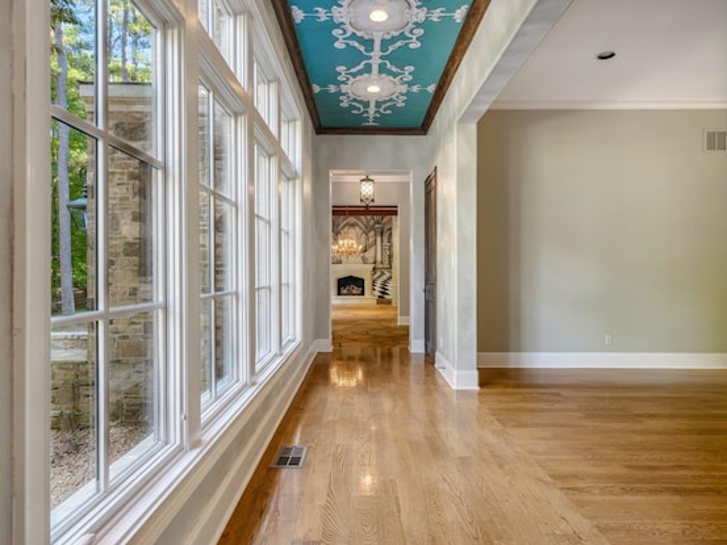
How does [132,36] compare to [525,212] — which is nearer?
[132,36]

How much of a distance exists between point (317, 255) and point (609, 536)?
4617mm

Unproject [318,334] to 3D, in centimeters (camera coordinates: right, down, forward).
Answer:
(-62, 85, 604)

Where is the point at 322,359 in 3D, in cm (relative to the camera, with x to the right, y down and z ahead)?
(-52, 111, 558)

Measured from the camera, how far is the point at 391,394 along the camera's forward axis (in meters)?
4.00

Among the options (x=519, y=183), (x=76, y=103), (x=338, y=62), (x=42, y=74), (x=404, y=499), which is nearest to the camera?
(x=42, y=74)

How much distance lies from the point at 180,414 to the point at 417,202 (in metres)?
4.97

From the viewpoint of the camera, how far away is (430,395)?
3970 millimetres

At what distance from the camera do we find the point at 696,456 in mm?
2750

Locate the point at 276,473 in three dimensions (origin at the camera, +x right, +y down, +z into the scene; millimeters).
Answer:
(-475, 1098, 2382)

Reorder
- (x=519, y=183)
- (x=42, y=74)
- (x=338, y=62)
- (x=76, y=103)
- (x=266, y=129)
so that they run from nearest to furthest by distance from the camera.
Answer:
(x=42, y=74), (x=76, y=103), (x=266, y=129), (x=338, y=62), (x=519, y=183)

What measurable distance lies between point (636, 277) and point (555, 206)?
1225mm

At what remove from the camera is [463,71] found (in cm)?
386

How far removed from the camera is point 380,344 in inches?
268

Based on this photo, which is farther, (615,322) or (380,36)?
(615,322)

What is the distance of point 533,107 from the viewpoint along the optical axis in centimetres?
508

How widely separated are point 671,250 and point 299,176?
14.1 ft

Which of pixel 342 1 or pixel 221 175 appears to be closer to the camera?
pixel 221 175

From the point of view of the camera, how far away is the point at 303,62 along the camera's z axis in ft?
13.1

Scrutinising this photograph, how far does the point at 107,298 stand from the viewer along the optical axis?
1216 mm

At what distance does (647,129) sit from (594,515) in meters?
4.65

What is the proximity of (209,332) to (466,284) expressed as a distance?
272 centimetres

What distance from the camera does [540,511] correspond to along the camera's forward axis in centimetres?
209
